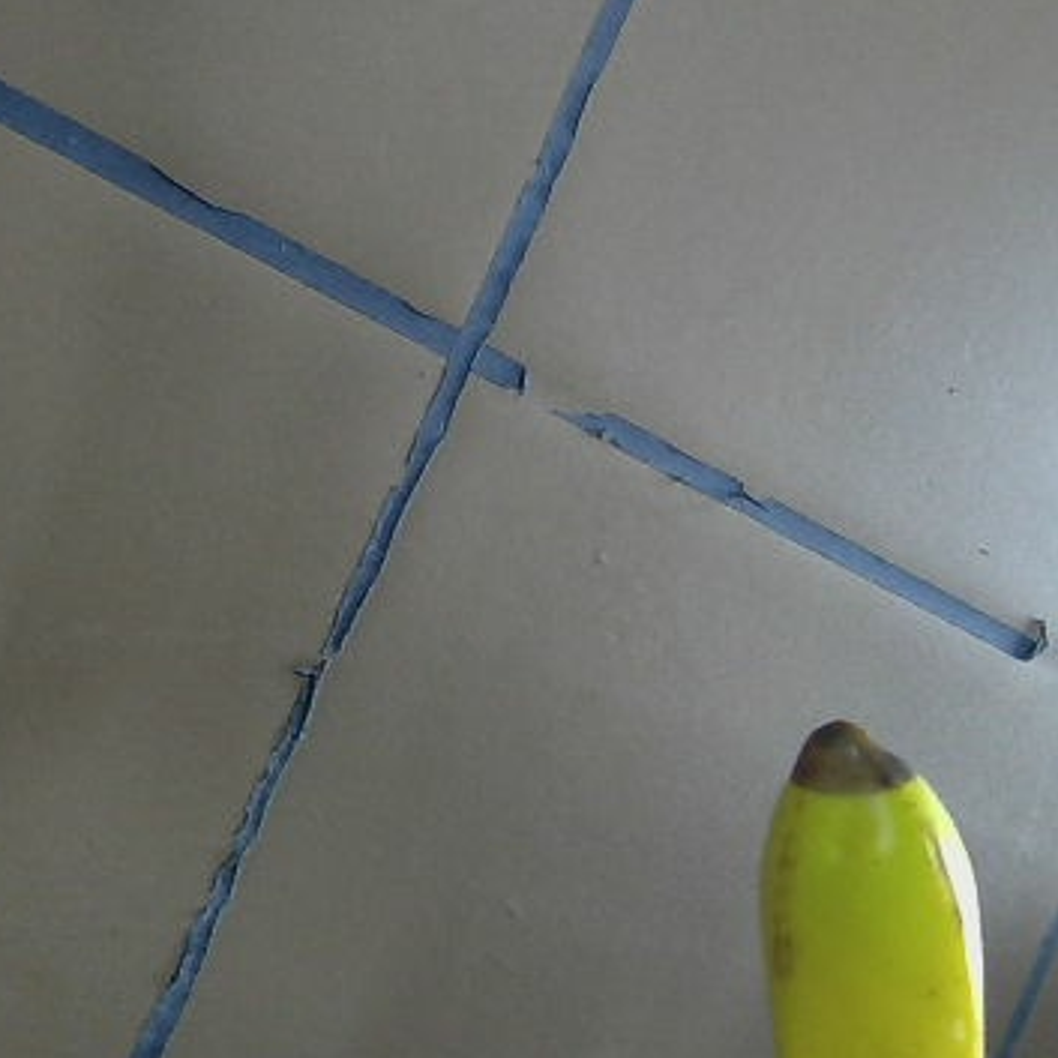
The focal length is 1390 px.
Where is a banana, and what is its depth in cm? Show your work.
Pixel: (873, 939)
Edge pixels: (765, 954), (981, 954)
Span in pixels = 981 - 765 = 216 px
Real span ≈ 3.1 cm
Depth = focal length * real span / span in pixels = 1390 * 3.1 / 216 = 19.9 cm
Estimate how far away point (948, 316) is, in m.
0.531
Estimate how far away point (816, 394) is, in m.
0.506
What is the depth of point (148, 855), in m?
0.414
